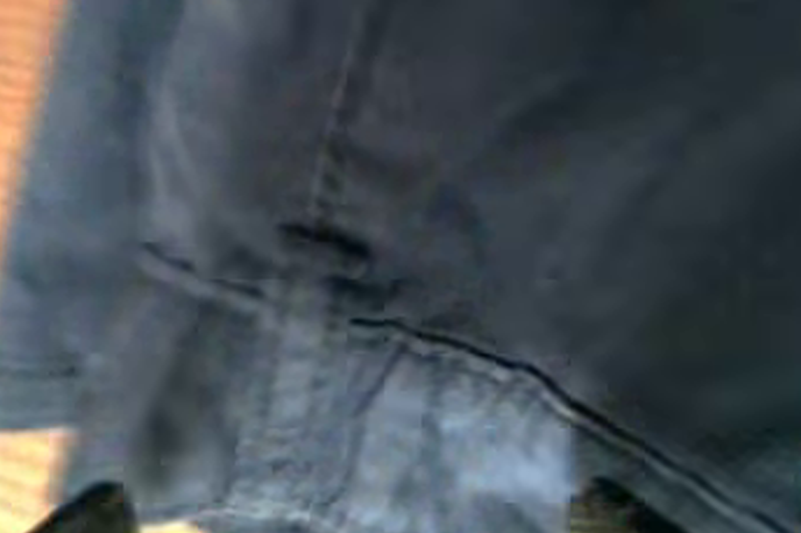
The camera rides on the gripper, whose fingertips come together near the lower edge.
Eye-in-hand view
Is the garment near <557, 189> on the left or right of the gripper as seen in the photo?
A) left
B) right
B
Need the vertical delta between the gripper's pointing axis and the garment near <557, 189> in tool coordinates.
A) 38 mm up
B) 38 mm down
A
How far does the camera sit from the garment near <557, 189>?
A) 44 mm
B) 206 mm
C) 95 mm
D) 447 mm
C
